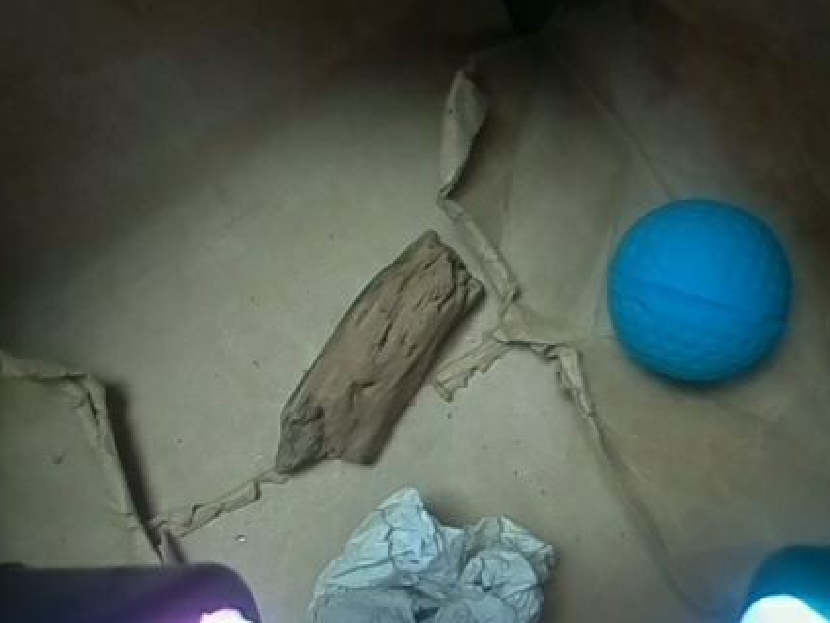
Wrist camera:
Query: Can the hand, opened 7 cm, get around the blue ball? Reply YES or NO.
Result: YES
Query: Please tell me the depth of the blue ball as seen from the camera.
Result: roughly 13.5 cm
